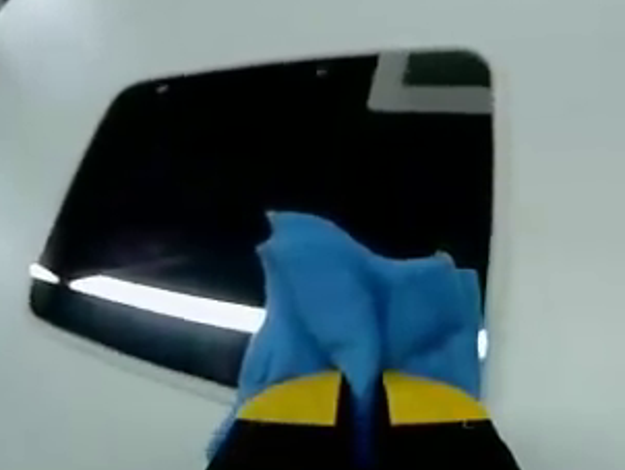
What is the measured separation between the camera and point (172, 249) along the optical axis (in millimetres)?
188

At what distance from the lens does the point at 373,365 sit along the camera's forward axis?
111mm

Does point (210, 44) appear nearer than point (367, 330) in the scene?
No

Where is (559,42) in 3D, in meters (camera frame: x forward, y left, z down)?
(0.174, -0.122, -0.092)

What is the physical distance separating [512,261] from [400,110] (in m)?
0.081

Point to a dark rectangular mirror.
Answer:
[276, 179]

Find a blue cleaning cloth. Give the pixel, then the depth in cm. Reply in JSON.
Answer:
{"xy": [363, 311], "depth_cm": 11.8}

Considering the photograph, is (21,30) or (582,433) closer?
(582,433)

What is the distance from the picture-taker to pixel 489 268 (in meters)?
0.141

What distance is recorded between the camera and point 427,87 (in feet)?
0.592

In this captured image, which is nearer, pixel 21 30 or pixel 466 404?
pixel 466 404

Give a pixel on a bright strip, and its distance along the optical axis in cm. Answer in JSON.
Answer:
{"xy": [152, 301], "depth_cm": 18.0}

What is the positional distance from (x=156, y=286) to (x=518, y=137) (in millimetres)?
166

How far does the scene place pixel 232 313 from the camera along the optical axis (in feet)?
0.540

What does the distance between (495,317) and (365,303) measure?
5.1 cm

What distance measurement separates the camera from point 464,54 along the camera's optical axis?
0.182 m

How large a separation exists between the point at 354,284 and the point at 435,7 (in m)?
0.174

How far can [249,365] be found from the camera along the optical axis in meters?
0.135

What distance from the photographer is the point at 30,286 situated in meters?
0.218

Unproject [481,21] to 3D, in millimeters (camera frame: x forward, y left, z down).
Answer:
(196, -88, -110)
